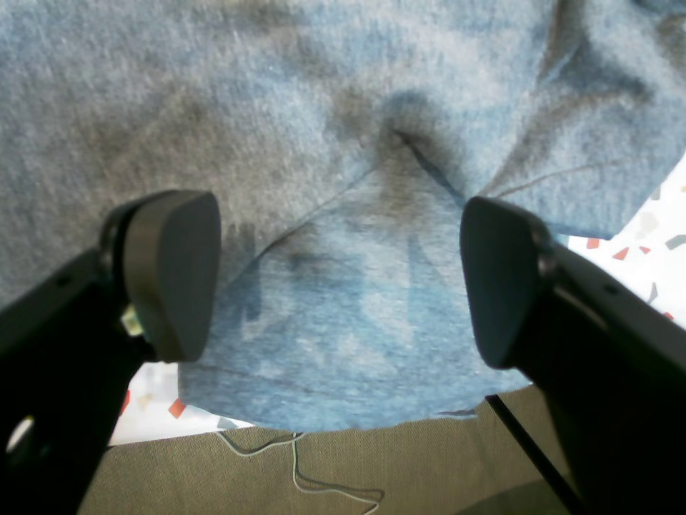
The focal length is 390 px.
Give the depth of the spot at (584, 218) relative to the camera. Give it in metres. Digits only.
0.199

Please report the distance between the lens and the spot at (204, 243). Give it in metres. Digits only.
0.094

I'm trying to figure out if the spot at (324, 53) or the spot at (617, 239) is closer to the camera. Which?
spot at (324, 53)

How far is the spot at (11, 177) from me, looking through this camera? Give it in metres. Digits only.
0.167

